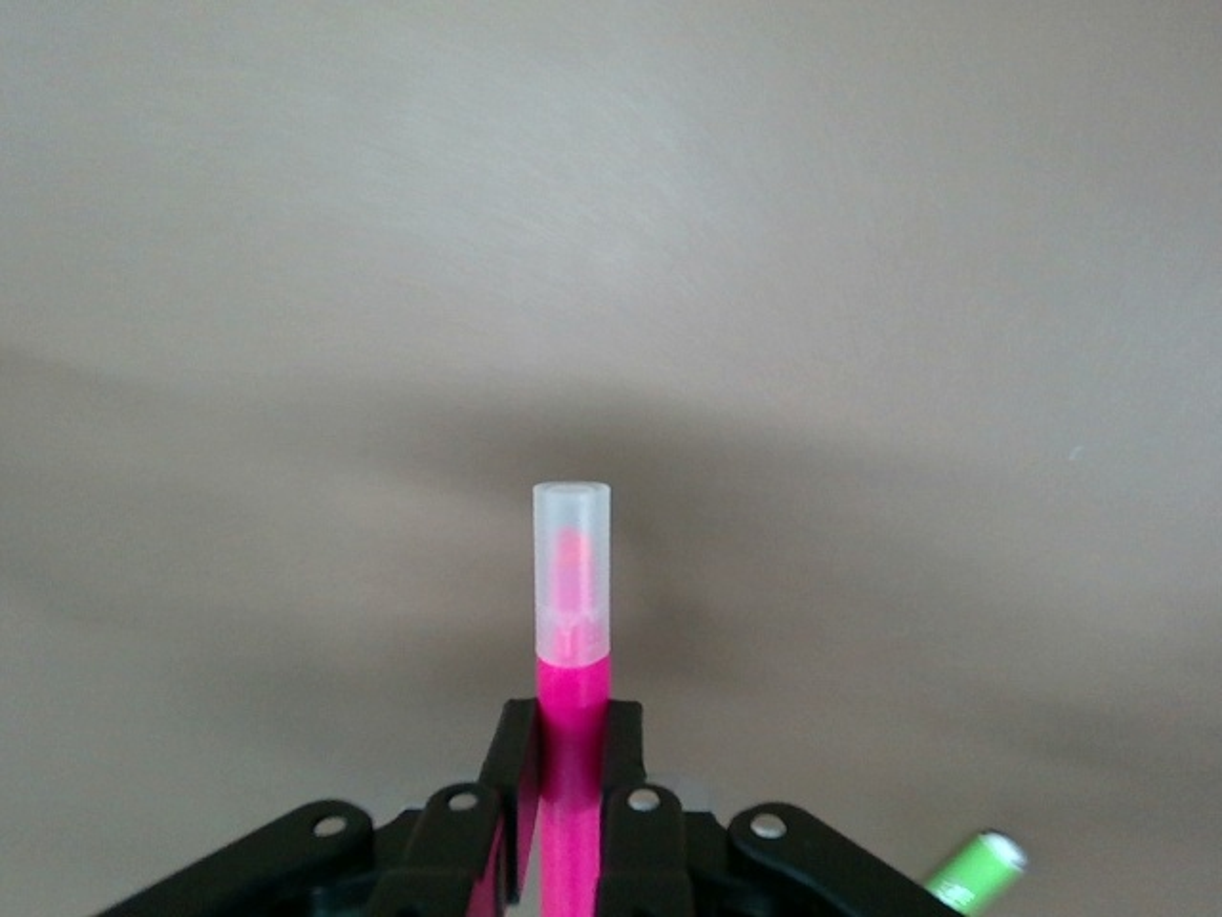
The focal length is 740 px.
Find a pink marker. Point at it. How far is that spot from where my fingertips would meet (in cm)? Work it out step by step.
Where the fingertips would meet: at (570, 746), depth ≈ 16.4 cm
Pink marker: at (569, 507), depth ≈ 14.8 cm
Ahead = object depth - fingertip depth = 14.8 - 16.4 = -1.6 cm
Right of the fingertips ≈ 0.1 cm
Down from the fingertips ≈ -5.4 cm
Distance = √(ahead² + right² + down²) = √((-1.6)² + 0.1² + (-5.4)²) = 5.6 cm
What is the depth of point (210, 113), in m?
0.233
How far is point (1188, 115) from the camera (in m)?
0.235
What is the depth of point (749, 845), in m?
0.105
